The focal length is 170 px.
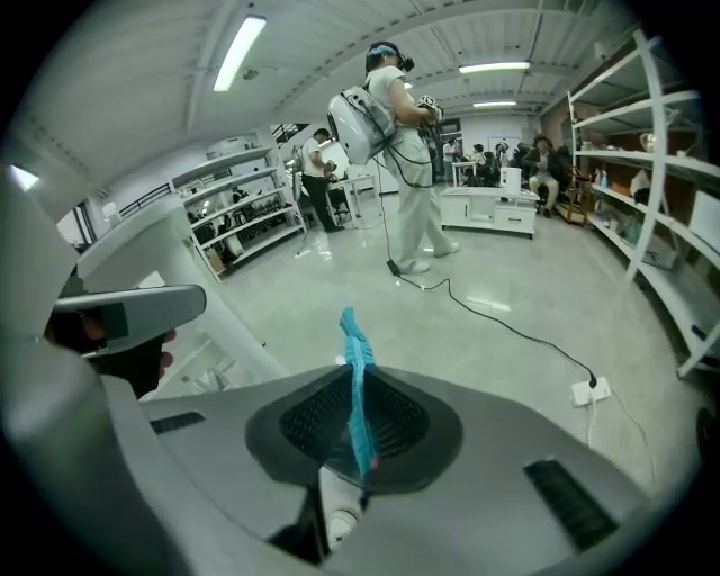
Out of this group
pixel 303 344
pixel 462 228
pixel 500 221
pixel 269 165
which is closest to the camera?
pixel 303 344

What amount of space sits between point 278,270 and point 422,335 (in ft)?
6.024

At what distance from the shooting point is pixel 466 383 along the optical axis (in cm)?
54.1

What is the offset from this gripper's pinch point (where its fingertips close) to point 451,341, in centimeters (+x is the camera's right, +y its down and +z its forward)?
(42.7, 21.1, 60.4)

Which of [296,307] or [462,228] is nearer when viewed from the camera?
[296,307]

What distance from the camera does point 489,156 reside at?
2.798 m

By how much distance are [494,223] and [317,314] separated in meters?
1.830

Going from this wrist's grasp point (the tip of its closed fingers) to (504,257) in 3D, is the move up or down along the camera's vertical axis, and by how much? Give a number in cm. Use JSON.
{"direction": "up", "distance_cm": 27.2}

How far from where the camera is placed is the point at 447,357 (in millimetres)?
658

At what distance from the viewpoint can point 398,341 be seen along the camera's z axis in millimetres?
794

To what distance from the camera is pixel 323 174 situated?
2.312 m

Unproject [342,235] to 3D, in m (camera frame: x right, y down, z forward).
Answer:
(-0.277, -0.737, 2.488)

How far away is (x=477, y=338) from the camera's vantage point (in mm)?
679

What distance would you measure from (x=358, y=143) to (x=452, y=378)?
1.163 metres

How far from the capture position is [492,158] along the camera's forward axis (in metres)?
2.771

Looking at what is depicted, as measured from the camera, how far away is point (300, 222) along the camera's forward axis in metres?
3.346

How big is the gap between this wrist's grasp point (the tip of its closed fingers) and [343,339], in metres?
0.823

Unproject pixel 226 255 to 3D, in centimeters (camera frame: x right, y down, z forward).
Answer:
(-242.9, -51.9, 258.1)

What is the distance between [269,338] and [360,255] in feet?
3.709

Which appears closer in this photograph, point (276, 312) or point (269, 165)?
point (276, 312)

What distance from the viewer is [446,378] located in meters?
0.585

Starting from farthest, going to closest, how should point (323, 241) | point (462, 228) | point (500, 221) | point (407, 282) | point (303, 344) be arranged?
point (323, 241)
point (462, 228)
point (500, 221)
point (407, 282)
point (303, 344)

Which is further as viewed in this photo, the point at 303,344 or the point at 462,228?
the point at 462,228

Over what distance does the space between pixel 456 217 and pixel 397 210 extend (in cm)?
166.0

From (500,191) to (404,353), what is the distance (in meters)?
1.757

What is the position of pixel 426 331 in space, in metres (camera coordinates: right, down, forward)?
(0.329, 0.233, 0.798)

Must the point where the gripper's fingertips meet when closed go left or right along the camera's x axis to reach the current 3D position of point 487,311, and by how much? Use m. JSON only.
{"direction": "right", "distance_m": 0.685}
